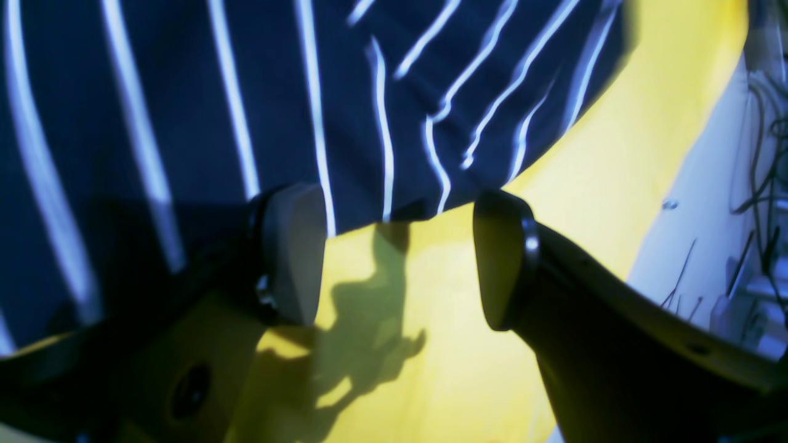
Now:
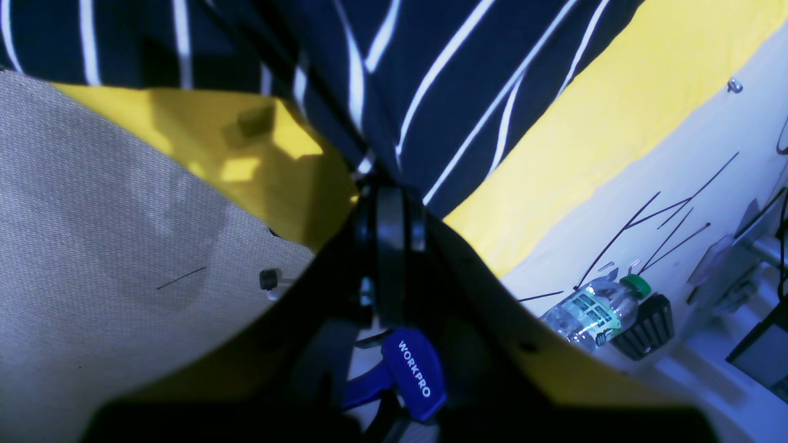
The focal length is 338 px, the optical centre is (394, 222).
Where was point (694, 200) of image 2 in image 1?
[681, 286]
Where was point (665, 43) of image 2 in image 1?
[603, 212]
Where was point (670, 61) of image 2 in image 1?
[612, 218]
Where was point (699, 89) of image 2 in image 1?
[642, 221]
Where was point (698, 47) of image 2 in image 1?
[628, 200]
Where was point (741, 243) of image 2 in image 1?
[736, 294]
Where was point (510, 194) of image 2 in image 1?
[529, 369]
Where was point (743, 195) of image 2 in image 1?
[719, 260]
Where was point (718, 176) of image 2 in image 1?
[690, 260]
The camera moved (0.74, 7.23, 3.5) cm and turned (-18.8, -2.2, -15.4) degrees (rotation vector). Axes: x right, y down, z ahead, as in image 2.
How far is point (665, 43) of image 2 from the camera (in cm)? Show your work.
Match in image 1: (603, 212)
Lens distortion: small
Without the rotation = (603, 212) rotated by (18.8, 2.2, 15.4) degrees = (640, 159)
Disparity in y = 159 − 43 = 116 px
Pixels from centre = 159 − 222 = -63 px
Depth = (focal length × move down − pixels from centre × move ahead) / disparity = (338 × 7.23 − (-63) × 3.5) / 116 = (2443.74 − (-220.5)) / 116 = 2664.24 / 116 = 23.0 cm
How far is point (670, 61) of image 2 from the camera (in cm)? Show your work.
Match in image 1: (612, 218)
Lens distortion: small
Without the rotation = (612, 218) rotated by (18.8, 2.2, 15.4) degrees = (646, 168)
Disparity in y = 168 − 61 = 107 px
Pixels from centre = 168 − 222 = -54 px
Depth = (focal length × move down − pixels from centre × move ahead) / disparity = (338 × 7.23 − (-54) × 3.5) / 107 = (2443.74 − (-189)) / 107 = 2632.74 / 107 = 24.6 cm
